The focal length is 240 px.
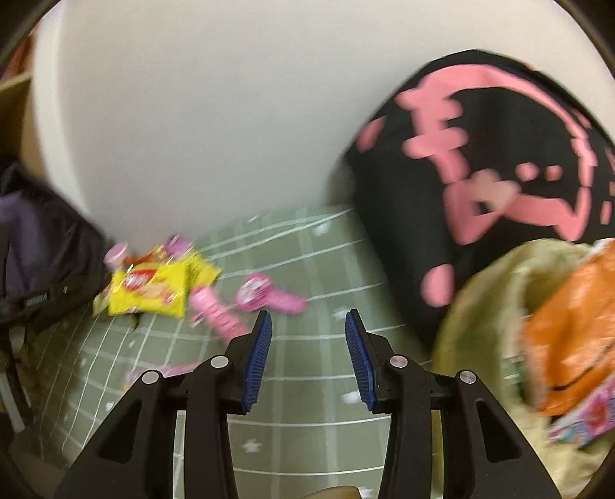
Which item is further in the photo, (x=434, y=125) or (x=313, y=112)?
(x=313, y=112)

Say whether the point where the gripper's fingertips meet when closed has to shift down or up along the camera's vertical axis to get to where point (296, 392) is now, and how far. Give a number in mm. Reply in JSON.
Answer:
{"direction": "down", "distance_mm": 94}

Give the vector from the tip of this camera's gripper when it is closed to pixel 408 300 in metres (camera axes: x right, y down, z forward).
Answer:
(0.091, 0.003, 0.073)

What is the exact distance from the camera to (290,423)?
179mm

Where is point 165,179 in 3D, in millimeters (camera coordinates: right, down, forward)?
(-217, -120, 300)

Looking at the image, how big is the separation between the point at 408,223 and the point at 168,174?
32.7 centimetres

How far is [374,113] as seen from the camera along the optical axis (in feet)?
0.808

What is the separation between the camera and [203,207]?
13.09 inches

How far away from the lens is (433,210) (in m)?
0.206

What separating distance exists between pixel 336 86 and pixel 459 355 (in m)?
0.302

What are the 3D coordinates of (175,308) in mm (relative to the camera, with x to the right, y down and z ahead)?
(-176, 68, 278)

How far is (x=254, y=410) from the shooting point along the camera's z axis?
189 millimetres

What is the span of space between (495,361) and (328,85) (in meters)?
0.310

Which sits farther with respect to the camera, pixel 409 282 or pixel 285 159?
pixel 285 159

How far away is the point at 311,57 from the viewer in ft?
0.669

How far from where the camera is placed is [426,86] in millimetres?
179

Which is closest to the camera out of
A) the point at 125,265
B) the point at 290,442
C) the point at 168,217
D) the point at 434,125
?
the point at 290,442

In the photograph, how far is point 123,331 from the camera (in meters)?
0.262

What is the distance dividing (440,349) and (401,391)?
0.128 m

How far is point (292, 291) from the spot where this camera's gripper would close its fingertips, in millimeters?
159

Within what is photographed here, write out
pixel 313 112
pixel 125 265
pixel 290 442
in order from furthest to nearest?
pixel 125 265 > pixel 313 112 > pixel 290 442

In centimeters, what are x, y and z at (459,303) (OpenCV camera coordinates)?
(13.0, 3.9, 17.2)

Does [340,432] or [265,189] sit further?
[265,189]

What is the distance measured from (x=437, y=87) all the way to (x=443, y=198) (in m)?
0.126

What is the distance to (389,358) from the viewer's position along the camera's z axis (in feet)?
0.250

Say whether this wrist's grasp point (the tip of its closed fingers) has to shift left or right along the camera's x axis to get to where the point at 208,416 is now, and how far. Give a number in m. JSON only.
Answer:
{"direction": "left", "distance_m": 0.028}

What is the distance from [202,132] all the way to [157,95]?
98 mm
